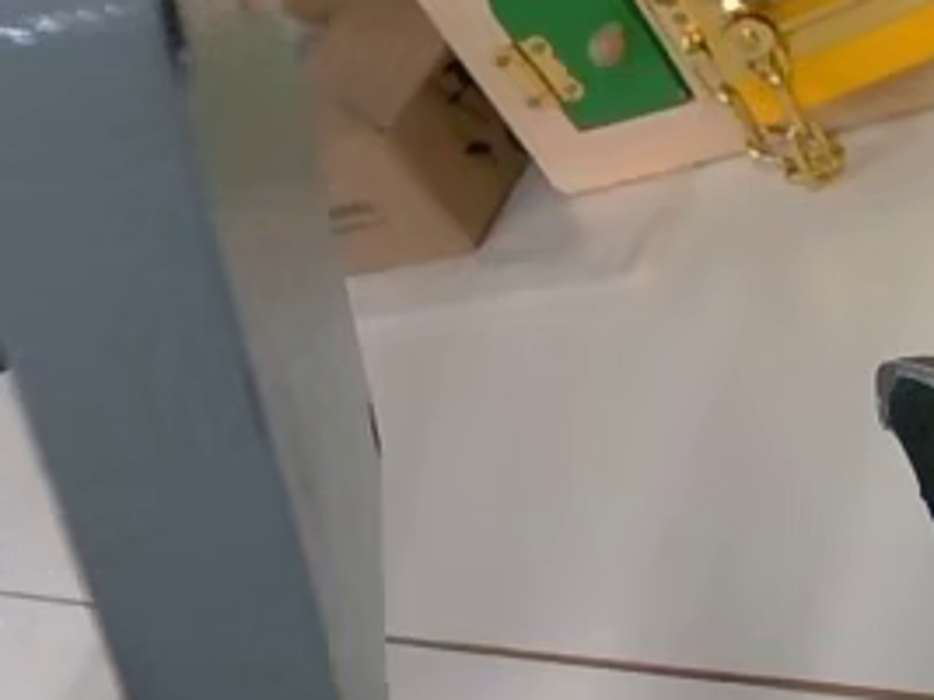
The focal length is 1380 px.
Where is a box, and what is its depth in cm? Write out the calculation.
Pixel: (418, 159)
Edge pixels: (315, 42), (463, 250)
Apparent span = √((463 - 315)² + (250 - 42)²) = 255 px
Physical span ≈ 9.4 cm
Depth = focal length × physical span / apparent span = 1380 × 9.4 / 255 = 50.9 cm
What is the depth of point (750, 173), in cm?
42.9
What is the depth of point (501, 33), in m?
0.43
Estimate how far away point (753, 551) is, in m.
0.33
